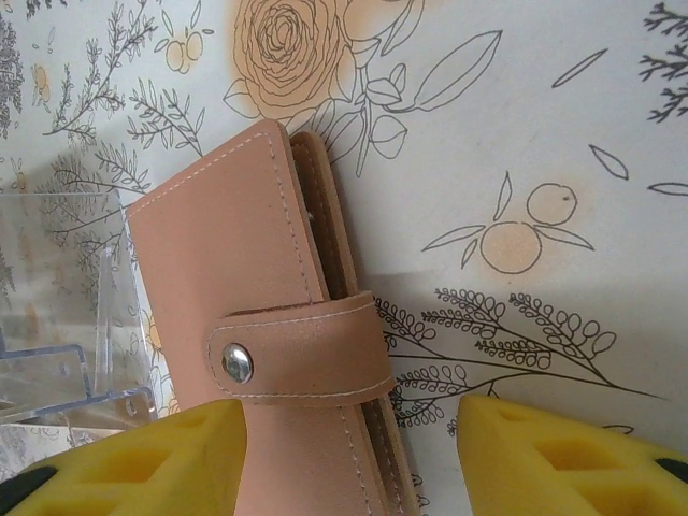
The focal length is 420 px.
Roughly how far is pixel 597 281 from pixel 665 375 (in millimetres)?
19

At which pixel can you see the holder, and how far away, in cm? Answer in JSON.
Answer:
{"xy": [269, 278], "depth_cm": 9.6}

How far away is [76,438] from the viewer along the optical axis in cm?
22.4

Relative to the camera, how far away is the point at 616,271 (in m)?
0.073

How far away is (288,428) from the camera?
0.099 meters

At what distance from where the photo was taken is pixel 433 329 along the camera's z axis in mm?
95

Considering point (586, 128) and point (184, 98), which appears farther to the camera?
point (184, 98)

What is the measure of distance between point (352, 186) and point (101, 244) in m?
0.134

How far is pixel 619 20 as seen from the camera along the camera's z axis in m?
0.068

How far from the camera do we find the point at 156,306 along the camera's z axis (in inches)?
5.13

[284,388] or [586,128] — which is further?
[284,388]

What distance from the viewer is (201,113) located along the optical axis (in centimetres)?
13.0

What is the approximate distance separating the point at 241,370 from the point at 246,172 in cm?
4.6

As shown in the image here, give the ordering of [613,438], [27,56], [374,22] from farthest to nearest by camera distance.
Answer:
[27,56] > [374,22] > [613,438]

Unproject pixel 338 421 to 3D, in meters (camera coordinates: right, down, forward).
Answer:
(-0.002, 0.035, 0.090)

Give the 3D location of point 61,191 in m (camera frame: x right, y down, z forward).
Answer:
(-0.136, -0.031, 0.197)

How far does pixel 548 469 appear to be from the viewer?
61 millimetres

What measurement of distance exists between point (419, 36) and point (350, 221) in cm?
4.3
